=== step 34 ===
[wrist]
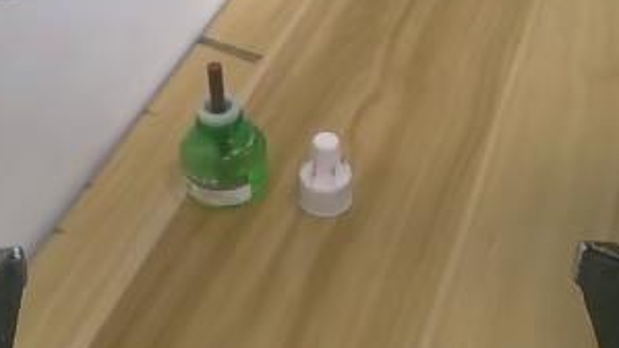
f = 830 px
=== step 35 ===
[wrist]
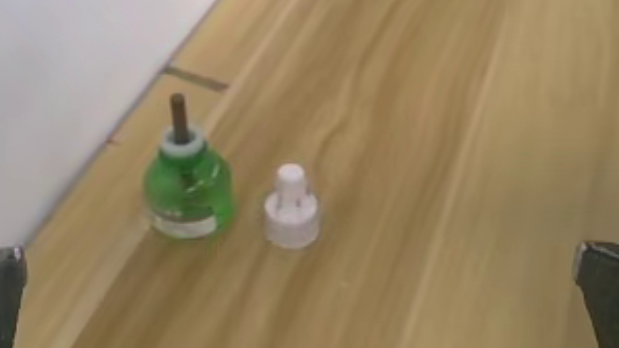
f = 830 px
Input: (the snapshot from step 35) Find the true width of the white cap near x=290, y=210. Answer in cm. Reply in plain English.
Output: Probably around 2.6 cm.
